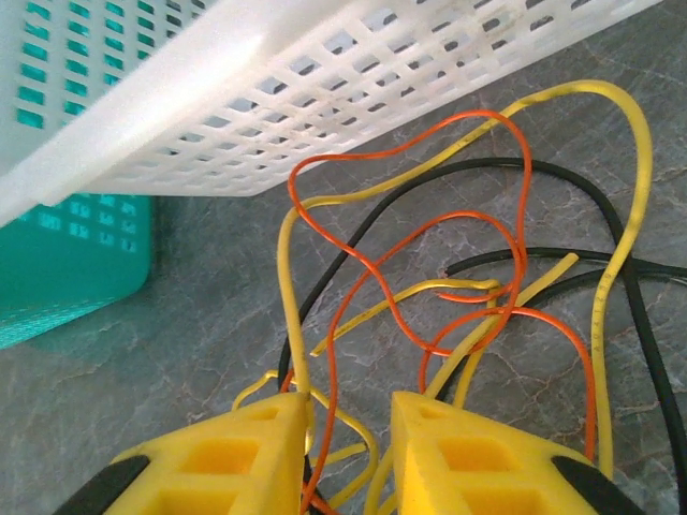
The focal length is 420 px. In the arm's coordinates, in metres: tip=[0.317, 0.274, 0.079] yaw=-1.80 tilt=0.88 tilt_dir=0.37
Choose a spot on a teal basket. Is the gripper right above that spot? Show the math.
Teal basket: at (75, 256)
Spot straight below the gripper: (444, 392)
Offset right in the picture: about -0.149 m
Offset up in the picture: about 0.055 m
Picture right, in the arm's axes = (cos(yaw), sin(yaw)) = (cos(-1.80), sin(-1.80)) = (-0.227, -0.974)
Picture up, in the arm's axes = (-sin(yaw), cos(yaw)) = (0.974, -0.227)
Move = offset right * picture right + offset up * picture up = -0.149 * (-0.227, -0.974) + 0.055 * (0.974, -0.227) = (0.087, 0.133) m
New position = tip + move = (0.317, 0.274) + (0.087, 0.133) = (0.404, 0.407) m
Length of the move = sqrt(0.087^2 + 0.133^2) = 0.159 m
Lined up (within 0.02 m)? 0.159 >= 0.02, so no
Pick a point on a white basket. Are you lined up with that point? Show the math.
White basket: at (232, 134)
Spot straight below the gripper: (444, 392)
Offset right in the picture: about -0.036 m
Offset up in the picture: about 0.076 m
Picture right, in the arm's axes = (cos(yaw), sin(yaw)) = (cos(-1.80), sin(-1.80)) = (-0.227, -0.974)
Picture up, in the arm's axes = (-sin(yaw), cos(yaw)) = (0.974, -0.227)
Move = offset right * picture right + offset up * picture up = -0.036 * (-0.227, -0.974) + 0.076 * (0.974, -0.227) = (0.082, 0.018) m
New position = tip + move = (0.317, 0.274) + (0.082, 0.018) = (0.399, 0.292) m
Length of the move = sqrt(0.082^2 + 0.018^2) = 0.084 m
Lined up (within 0.02 m)? 0.084 >= 0.02, so no
